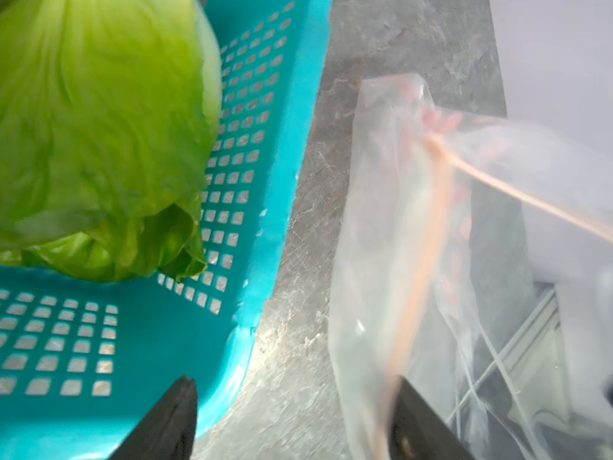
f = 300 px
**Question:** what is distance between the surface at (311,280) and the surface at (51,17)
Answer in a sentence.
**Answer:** It comes to 24.0 cm.

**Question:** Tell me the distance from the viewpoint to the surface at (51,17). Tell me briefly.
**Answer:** Roughly 9.6 cm from the viewpoint.

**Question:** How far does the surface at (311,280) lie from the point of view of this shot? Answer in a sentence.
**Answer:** The depth is 28.6 cm.

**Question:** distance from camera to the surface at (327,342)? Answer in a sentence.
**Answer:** It's 29.8 cm away.

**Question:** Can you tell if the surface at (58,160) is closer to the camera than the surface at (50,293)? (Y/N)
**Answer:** Y

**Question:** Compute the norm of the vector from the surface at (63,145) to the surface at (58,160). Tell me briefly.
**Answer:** About 0.5 cm apart.

